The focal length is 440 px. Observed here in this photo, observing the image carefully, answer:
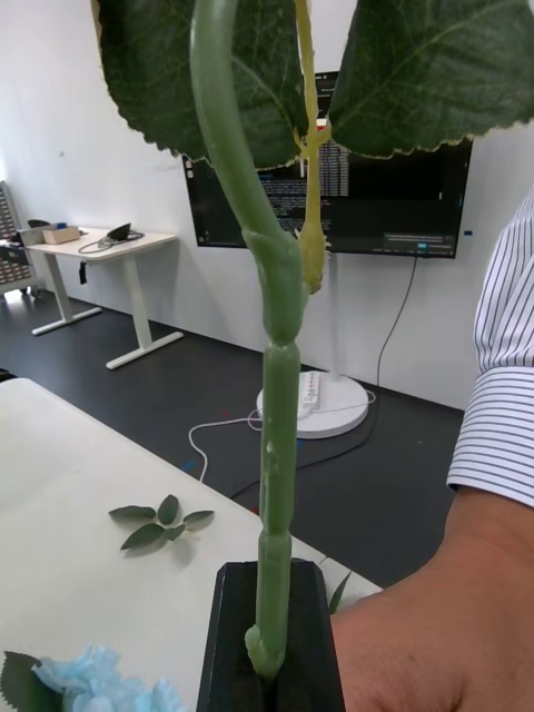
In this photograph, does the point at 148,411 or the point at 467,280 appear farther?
the point at 148,411

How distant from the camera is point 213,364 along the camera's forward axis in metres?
2.741

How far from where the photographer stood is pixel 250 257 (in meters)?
2.457

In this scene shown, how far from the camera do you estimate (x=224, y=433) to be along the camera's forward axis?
2.089 meters

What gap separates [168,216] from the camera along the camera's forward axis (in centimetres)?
271.8

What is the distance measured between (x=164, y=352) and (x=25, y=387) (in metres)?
1.972

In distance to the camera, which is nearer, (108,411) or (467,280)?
(467,280)

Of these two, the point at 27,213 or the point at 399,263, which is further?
the point at 27,213

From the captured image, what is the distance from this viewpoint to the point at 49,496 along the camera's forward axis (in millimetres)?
671

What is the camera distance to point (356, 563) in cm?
140.4

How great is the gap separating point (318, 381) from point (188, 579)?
188.3 centimetres

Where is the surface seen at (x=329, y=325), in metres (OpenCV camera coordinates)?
(0.362, -0.171, 2.324)

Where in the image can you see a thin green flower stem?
[277, 446]

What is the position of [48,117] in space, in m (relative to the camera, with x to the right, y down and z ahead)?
(-1.464, -1.652, 2.970)

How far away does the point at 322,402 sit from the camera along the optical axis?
85.92 inches

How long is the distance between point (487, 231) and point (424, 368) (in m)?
0.694

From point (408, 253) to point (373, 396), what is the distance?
0.850 m

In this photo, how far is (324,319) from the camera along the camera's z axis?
232.1 centimetres
